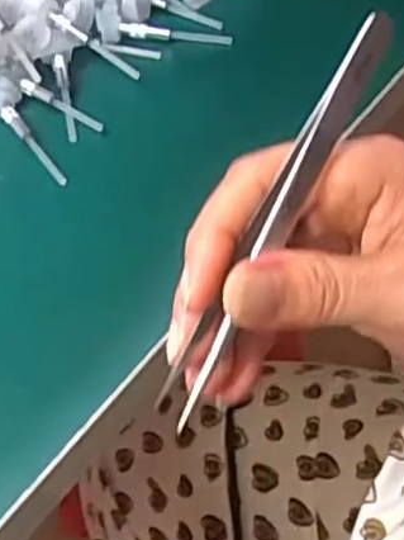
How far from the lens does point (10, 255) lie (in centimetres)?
36.5

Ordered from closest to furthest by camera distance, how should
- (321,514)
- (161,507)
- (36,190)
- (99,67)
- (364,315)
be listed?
(364,315) → (36,190) → (99,67) → (321,514) → (161,507)

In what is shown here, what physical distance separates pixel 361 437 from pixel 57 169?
25.9 centimetres

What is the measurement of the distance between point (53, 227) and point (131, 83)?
0.273ft

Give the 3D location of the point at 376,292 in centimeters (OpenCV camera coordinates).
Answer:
(4.9, 0.6, 23.9)

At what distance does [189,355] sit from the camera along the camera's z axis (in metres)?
0.26

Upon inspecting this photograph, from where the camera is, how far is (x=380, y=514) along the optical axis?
0.47 m

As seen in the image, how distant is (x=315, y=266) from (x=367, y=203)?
0.03 metres

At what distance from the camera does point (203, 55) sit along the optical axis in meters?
0.42

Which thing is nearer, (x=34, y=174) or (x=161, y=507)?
(x=34, y=174)

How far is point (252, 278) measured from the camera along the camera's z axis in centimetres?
23.3

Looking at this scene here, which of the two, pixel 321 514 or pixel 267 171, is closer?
pixel 267 171

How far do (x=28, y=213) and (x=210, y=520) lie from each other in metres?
0.26

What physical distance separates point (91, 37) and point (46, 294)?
5.27 inches

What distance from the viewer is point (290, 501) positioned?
1.679 feet

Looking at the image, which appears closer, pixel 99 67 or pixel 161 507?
pixel 99 67

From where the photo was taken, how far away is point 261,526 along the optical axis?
0.52 metres

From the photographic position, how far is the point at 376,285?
0.785ft

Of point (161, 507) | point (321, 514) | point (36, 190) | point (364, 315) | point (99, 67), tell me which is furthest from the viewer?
point (161, 507)

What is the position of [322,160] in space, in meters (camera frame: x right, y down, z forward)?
(0.036, -0.032, 0.250)

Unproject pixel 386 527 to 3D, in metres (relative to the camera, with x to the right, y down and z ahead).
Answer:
(0.101, 0.140, 0.463)

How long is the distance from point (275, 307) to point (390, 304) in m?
0.03

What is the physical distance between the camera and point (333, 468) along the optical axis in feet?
1.68
